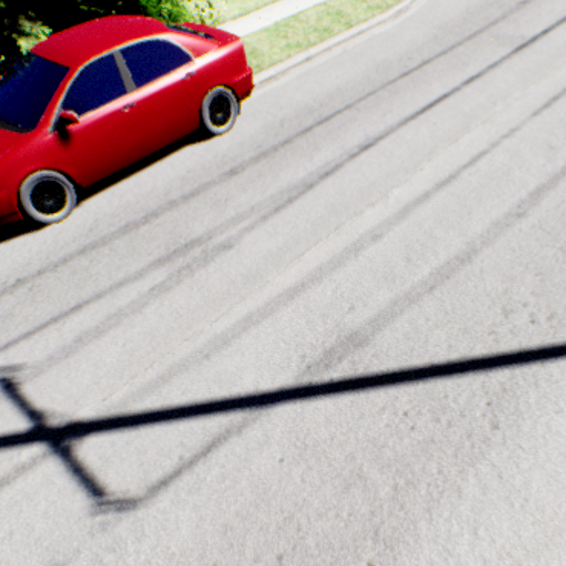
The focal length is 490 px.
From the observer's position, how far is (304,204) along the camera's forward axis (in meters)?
6.85

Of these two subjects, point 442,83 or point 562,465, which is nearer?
point 562,465

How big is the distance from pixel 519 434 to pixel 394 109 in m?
6.31

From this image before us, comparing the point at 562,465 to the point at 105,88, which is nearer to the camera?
the point at 562,465

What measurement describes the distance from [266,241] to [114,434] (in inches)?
117

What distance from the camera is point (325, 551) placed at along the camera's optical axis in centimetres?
333

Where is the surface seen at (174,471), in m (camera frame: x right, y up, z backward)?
(-0.91, -1.62, -4.07)

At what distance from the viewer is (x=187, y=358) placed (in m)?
5.05

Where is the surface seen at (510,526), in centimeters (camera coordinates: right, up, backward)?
(167, -179, -322)

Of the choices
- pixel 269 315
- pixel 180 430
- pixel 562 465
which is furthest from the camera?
pixel 269 315

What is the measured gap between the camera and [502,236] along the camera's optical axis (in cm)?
570

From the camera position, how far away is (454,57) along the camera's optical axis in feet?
32.5

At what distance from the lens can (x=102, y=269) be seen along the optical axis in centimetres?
646

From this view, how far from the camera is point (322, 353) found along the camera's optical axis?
479cm

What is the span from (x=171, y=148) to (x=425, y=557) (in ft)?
24.5

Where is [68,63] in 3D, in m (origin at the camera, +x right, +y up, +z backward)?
(-2.75, 2.77, -7.34)

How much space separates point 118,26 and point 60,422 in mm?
5870

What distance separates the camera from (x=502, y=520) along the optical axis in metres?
3.26

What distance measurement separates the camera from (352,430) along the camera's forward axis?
4.07 meters

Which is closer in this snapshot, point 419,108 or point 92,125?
point 92,125

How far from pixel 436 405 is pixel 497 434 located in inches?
22.3

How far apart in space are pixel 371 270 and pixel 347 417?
6.58 ft

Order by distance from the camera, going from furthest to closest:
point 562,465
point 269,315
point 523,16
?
point 523,16 > point 269,315 > point 562,465
